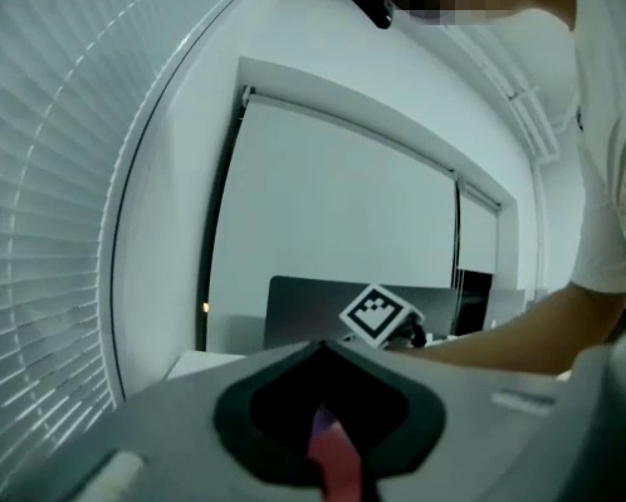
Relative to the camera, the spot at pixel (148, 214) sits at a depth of 289 mm.
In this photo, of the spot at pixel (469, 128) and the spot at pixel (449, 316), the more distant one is the spot at pixel (469, 128).
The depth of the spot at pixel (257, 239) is 696 mm.
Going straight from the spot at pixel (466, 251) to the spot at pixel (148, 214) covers 1736 mm.
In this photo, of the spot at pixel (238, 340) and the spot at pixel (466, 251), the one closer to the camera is the spot at pixel (238, 340).
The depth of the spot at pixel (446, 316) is 728 mm.
